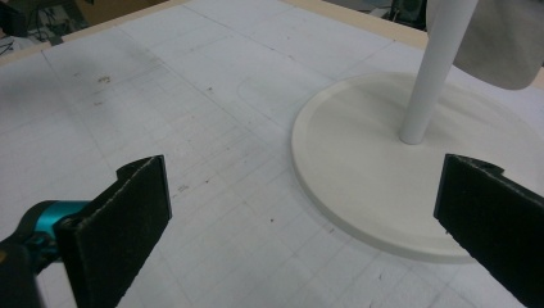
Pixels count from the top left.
The pole seen at (431,71) and the spot at pixel (298,226): distance? I'd say 14 cm.
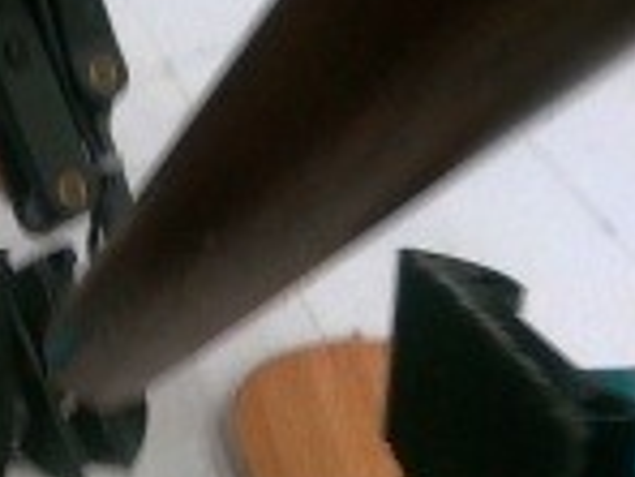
The spot at pixel (564,410) and the spot at pixel (66,418): distance? I'd say 10 cm.
